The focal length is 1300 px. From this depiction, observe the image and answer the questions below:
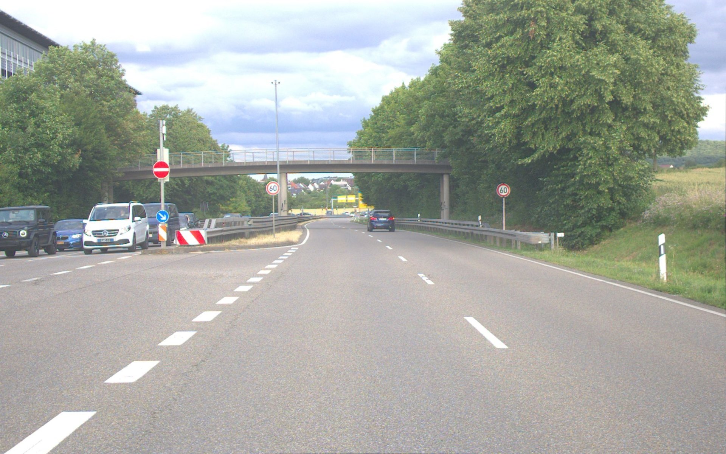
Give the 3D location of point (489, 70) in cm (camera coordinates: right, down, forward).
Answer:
(489, -568, 4892)

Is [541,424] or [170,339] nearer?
[541,424]

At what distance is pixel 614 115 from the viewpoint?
47.5 meters

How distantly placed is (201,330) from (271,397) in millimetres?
5783

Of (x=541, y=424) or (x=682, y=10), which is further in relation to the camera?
(x=682, y=10)

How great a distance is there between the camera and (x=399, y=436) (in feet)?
28.5

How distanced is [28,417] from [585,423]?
402 cm

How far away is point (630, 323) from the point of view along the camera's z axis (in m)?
17.2

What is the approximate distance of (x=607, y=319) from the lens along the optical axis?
58.5 ft

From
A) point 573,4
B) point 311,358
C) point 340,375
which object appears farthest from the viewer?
point 573,4

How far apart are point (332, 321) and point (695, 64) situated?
3534cm

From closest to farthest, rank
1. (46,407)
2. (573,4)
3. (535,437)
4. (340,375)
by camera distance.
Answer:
(535,437)
(46,407)
(340,375)
(573,4)

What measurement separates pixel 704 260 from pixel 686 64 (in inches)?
634

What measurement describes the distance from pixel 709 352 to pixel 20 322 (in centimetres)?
902

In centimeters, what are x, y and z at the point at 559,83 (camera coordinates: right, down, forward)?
(724, -503, 4710)

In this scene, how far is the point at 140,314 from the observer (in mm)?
18559

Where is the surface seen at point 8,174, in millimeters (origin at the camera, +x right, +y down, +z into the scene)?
(-21217, -2885, 78186)

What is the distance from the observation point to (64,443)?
839cm

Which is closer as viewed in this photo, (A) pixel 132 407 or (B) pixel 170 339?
(A) pixel 132 407

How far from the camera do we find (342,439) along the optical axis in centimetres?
854

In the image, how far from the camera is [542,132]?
4889 centimetres

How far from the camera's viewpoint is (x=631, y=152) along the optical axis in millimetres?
47483

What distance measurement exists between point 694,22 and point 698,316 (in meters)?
32.9
